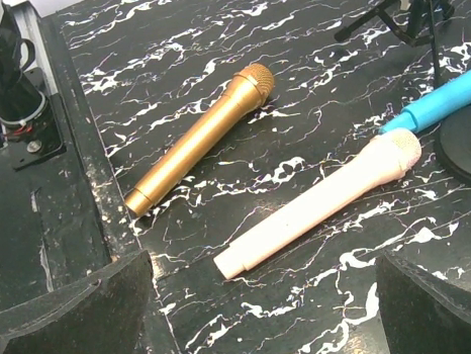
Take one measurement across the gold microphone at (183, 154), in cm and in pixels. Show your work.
True span ≈ 23.0 cm
Edge pixels: (129, 209), (268, 70)
Span in pixels = √((268 − 129)² + (209 − 70)²) = 197 px
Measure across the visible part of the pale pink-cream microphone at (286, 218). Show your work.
True span ≈ 23.0 cm
Edge pixels: (215, 262), (417, 139)
Span in pixels = √((417 − 215)² + (262 − 139)²) = 237 px
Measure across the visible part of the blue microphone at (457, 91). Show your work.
True span ≈ 3.2 cm
Edge pixels: (451, 81), (466, 105)
Span in pixels = √((466 − 451)² + (105 − 81)²) = 28 px
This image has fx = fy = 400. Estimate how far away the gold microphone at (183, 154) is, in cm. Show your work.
Depth = focal length × true span ÷ span in pixels = 400 × 23.0 ÷ 197 = 46.7 cm
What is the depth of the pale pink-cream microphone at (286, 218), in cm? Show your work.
Depth = focal length × true span ÷ span in pixels = 400 × 23.0 ÷ 237 = 38.8 cm
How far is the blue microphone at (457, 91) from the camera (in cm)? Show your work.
Depth = focal length × true span ÷ span in pixels = 400 × 3.2 ÷ 28 = 45.7 cm
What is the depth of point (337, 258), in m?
0.38
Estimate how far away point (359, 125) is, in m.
0.46
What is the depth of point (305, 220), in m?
0.38
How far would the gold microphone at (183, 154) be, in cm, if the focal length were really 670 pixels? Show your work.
Depth = focal length × true span ÷ span in pixels = 670 × 23.0 ÷ 197 = 78.2 cm
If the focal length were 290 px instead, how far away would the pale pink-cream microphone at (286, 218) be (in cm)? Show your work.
Depth = focal length × true span ÷ span in pixels = 290 × 23.0 ÷ 237 = 28.1 cm
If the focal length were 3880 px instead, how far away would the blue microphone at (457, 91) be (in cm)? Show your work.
Depth = focal length × true span ÷ span in pixels = 3880 × 3.2 ÷ 28 = 443.4 cm
